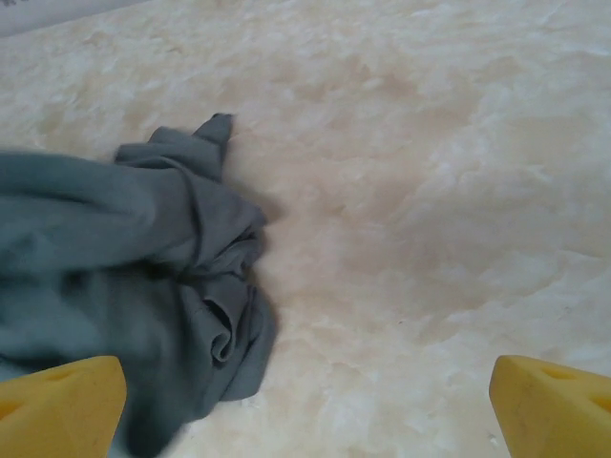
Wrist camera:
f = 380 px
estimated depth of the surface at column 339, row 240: 28cm.
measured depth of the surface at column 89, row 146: 42cm.
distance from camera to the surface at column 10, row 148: 46cm.
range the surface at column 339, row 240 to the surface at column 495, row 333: 12cm.
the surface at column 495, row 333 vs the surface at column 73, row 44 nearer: The surface at column 495, row 333.
